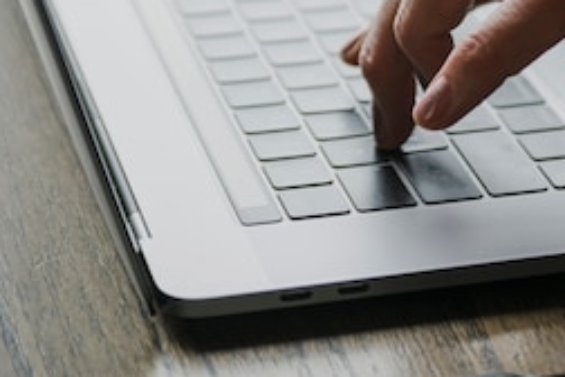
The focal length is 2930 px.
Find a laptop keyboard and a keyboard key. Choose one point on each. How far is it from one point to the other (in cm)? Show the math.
Laptop keyboard: pixel (294, 70), depth ~ 104.1 cm
Keyboard key: pixel (501, 164), depth ~ 96.9 cm
Difference across the image ~ 7.9 cm
Depth difference = 104.1 - 96.9 = 7.2 cm
Total distance = sqrt(difference across the image**2 + depth difference**2) = sqrt(7.9**2 + 7.2**2) = 10.7 cm
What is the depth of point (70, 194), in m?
0.964
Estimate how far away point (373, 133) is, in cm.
98.6
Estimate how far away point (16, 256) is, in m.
0.932
